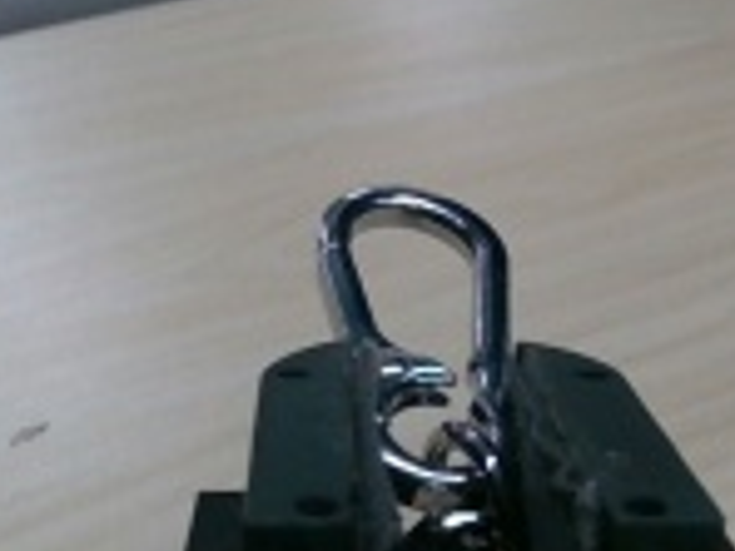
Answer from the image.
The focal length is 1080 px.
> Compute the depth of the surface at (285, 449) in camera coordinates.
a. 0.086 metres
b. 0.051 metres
a
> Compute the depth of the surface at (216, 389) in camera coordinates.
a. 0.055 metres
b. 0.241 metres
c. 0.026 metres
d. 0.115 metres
b
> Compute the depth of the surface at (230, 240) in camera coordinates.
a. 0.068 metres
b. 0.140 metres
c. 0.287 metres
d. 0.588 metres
c
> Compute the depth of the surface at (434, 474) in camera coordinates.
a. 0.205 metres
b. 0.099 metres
b
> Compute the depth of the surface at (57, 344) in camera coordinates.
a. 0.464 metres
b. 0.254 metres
b
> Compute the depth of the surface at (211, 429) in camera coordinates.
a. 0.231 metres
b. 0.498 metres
a
